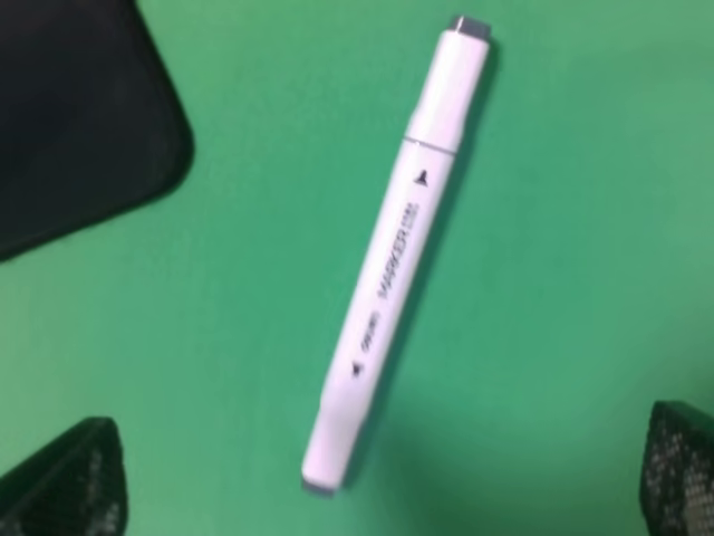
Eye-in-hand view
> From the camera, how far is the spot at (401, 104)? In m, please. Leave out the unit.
0.21
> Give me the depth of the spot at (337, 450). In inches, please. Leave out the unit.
9
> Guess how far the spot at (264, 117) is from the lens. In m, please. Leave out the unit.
0.21
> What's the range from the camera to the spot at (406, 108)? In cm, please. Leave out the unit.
21
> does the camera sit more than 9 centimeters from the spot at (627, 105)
Yep
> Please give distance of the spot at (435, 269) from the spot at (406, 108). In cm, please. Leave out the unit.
5
